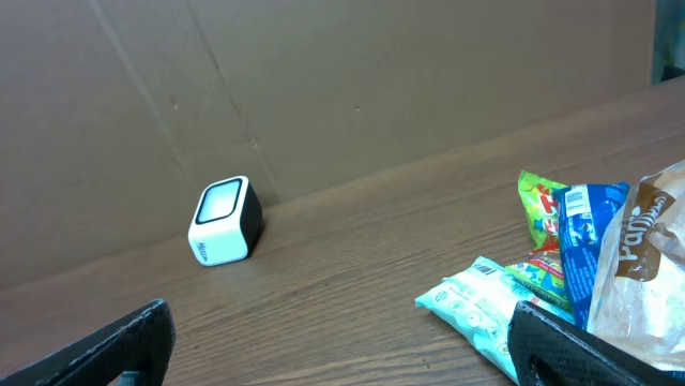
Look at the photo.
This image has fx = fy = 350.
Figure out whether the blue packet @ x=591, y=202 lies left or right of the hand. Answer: Right.
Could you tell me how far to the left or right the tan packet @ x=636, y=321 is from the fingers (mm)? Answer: Right 136 millimetres.
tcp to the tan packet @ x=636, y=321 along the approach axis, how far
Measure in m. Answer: Approx. 0.049 metres.
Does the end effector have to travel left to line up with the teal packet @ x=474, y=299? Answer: No.
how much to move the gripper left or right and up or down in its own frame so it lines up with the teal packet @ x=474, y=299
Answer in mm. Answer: Right 105 millimetres, then down 117 millimetres.
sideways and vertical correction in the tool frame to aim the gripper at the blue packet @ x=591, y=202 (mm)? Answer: Right 203 millimetres, then down 52 millimetres.
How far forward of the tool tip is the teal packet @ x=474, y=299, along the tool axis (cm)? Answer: Approx. 13.9 centimetres.
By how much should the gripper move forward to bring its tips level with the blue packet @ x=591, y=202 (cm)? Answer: Approx. 17.9 centimetres.
